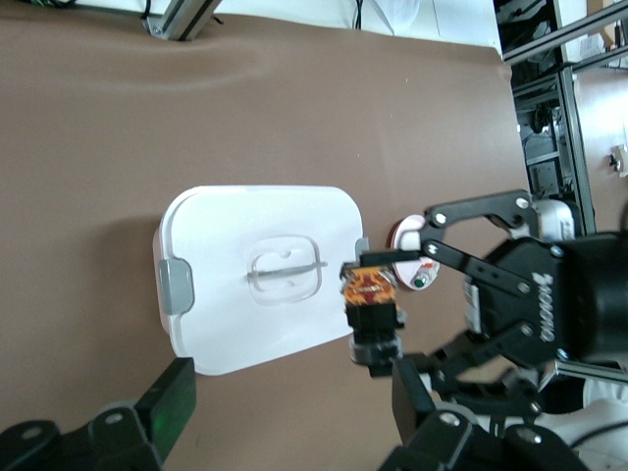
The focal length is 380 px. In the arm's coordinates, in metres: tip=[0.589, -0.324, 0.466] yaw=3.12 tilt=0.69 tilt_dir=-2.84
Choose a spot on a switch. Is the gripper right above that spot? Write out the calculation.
Switch: pixel (370, 295)
Going straight down, the gripper lands at: (107, 316)
Error right in the picture ≈ 0.074 m
Error up in the picture ≈ 0.036 m
Picture right, in the arm's axes = (cos(yaw), sin(yaw)) = (cos(3.12), sin(3.12)) = (-1.000, 0.022)
Picture up, in the arm's axes = (-sin(yaw), cos(yaw)) = (-0.022, -1.000)
Move = error right × picture right + error up × picture up = 0.074 × (-1.000, 0.022) + 0.036 × (-0.022, -1.000) = (-0.075, -0.034) m
New position = tip + move = (0.589, -0.324) + (-0.075, -0.034) = (0.514, -0.358) m
Distance to move = √((-0.075)² + (-0.034)²) = 0.082 m
Lined up (within 0.02 m)? 0.082 ≥ 0.02, so no
